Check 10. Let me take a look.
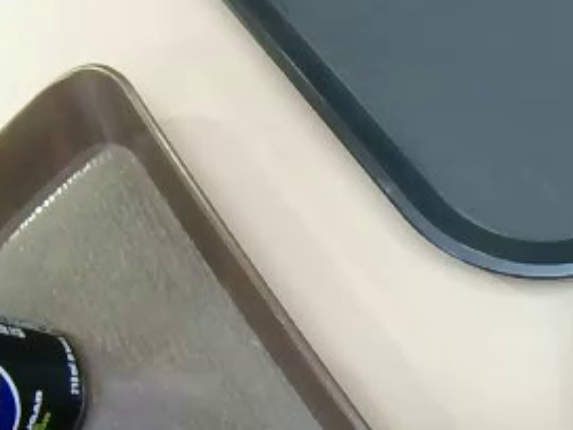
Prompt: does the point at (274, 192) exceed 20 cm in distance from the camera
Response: yes

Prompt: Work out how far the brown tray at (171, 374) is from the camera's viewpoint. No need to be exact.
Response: 26 cm

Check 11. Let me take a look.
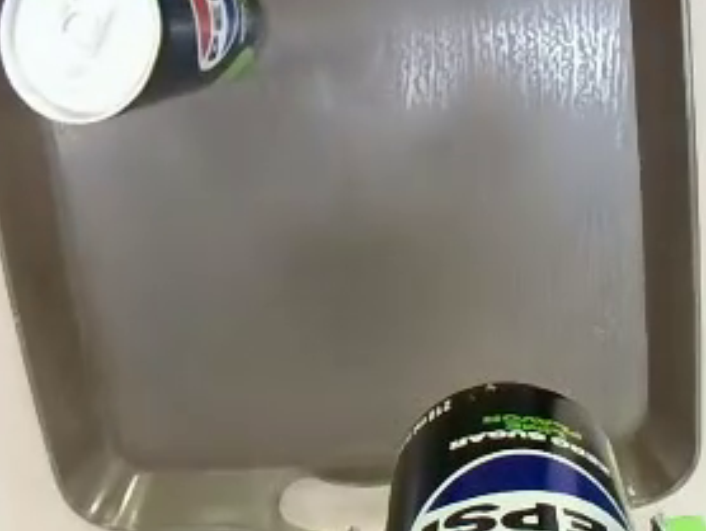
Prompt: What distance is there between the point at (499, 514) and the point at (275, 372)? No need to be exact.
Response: 26 cm

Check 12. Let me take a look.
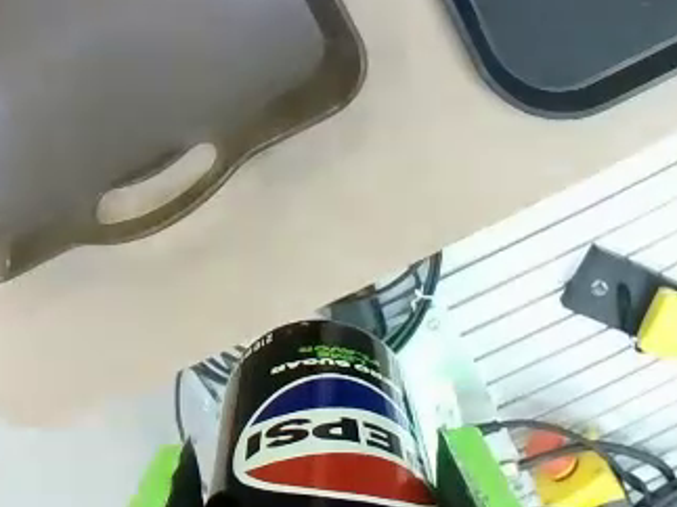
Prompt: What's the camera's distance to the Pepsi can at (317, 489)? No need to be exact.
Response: 12 cm

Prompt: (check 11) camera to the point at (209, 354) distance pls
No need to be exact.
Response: 40 cm

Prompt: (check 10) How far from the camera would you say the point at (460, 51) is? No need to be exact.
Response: 26 cm

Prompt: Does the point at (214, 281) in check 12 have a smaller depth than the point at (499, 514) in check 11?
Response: no

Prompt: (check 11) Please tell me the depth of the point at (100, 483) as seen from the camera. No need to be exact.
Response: 42 cm

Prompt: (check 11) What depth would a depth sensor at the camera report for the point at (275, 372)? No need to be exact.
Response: 40 cm

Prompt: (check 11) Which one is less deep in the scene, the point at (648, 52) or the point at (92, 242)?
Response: the point at (648, 52)

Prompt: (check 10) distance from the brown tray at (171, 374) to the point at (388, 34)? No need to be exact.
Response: 14 cm

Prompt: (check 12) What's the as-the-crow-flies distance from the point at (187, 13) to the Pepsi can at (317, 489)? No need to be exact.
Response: 33 cm

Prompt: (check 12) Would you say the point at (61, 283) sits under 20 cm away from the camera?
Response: no

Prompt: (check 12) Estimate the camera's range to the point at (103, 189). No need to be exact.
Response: 43 cm

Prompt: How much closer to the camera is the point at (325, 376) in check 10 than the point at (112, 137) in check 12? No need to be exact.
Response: 18 cm

